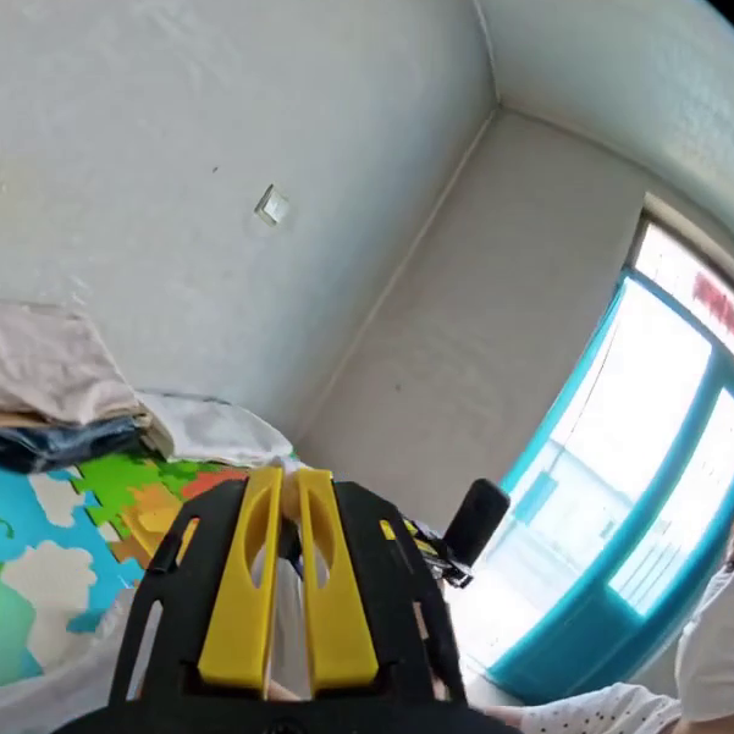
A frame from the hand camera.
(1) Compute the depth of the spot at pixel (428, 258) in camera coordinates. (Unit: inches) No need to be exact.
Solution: 94 in.
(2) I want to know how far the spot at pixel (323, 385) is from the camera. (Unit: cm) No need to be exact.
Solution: 233 cm.
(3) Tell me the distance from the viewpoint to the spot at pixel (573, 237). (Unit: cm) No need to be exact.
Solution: 204 cm.
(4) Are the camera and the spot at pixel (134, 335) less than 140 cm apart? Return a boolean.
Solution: True
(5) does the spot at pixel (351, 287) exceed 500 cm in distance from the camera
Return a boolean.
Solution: False
